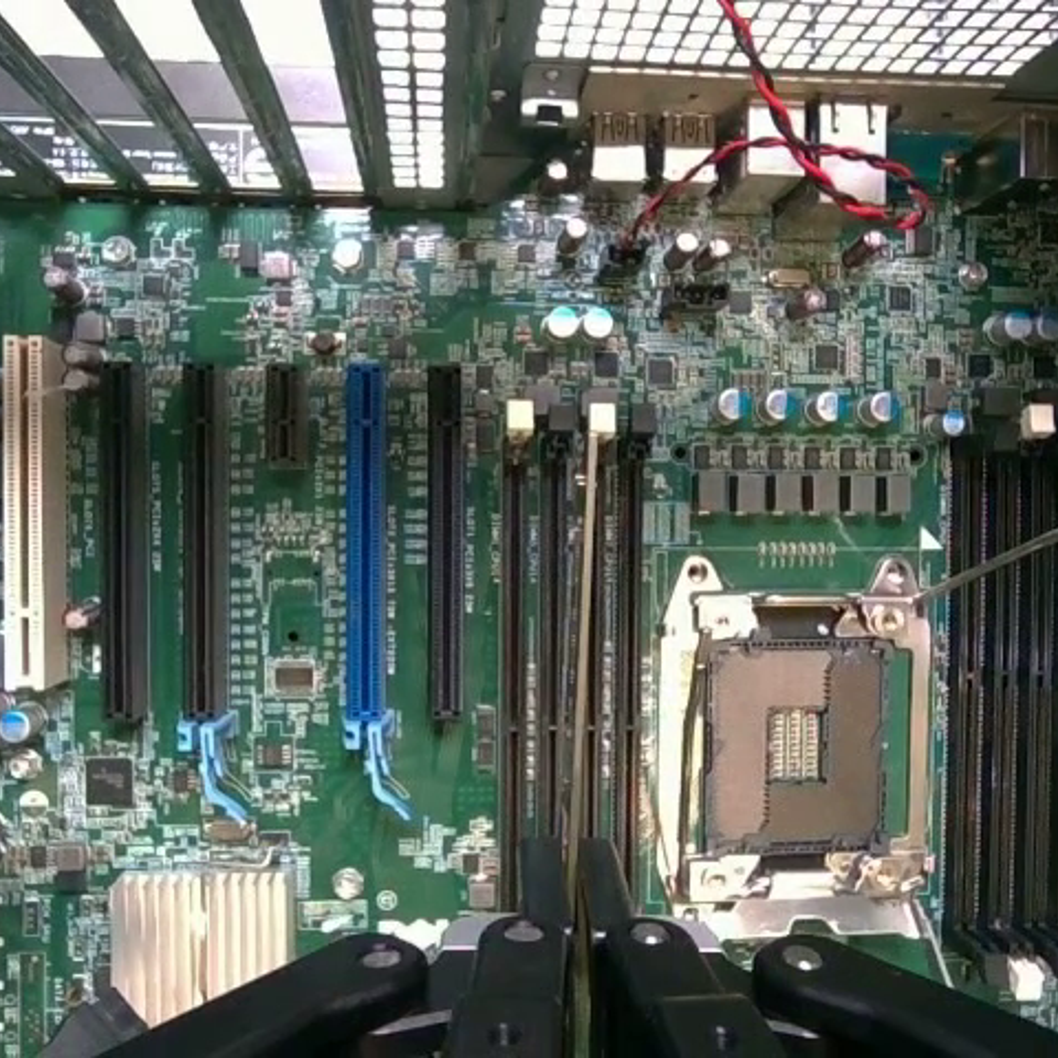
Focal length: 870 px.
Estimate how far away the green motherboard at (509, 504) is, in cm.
23.1
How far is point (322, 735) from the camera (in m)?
0.229
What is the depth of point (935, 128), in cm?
22.2
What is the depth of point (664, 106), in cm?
21.1
